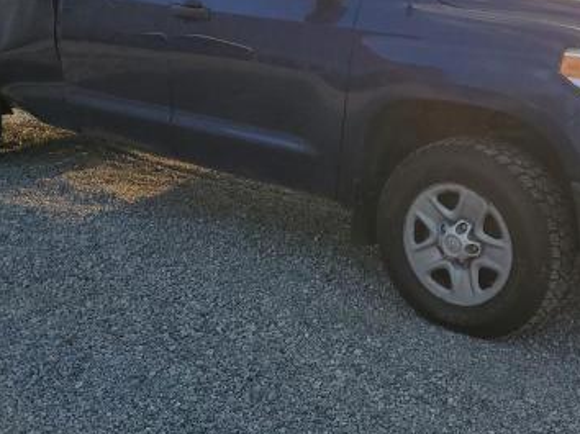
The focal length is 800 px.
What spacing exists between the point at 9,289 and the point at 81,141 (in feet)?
9.78

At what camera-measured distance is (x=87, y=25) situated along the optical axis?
4.50 meters

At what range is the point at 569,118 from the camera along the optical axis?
2811 mm

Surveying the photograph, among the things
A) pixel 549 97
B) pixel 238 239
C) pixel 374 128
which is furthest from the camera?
pixel 238 239

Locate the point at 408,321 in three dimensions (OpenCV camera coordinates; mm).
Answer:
(506, 442, 3423)

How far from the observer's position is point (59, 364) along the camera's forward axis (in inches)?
120

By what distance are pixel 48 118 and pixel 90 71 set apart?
65 centimetres

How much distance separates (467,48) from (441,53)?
0.11 m

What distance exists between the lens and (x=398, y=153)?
357 centimetres

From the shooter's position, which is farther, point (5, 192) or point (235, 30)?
point (5, 192)

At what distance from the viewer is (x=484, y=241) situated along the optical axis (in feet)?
10.3

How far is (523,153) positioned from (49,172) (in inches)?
140

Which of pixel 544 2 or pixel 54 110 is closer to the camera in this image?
pixel 544 2

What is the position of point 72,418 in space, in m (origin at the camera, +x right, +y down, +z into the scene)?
(-0.70, 0.65, 2.72)

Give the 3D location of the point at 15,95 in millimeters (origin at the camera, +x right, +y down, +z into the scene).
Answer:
(-1734, -773, 5145)

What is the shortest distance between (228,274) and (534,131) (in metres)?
1.62

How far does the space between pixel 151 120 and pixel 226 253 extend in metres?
0.82

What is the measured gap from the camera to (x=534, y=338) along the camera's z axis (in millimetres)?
3292

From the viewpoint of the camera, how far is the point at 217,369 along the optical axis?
3.02 metres

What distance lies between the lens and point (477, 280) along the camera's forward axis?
321 centimetres

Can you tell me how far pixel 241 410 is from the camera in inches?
109

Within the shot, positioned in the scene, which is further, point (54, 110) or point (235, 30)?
point (54, 110)

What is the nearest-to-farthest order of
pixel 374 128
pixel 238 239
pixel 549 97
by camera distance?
pixel 549 97 < pixel 374 128 < pixel 238 239
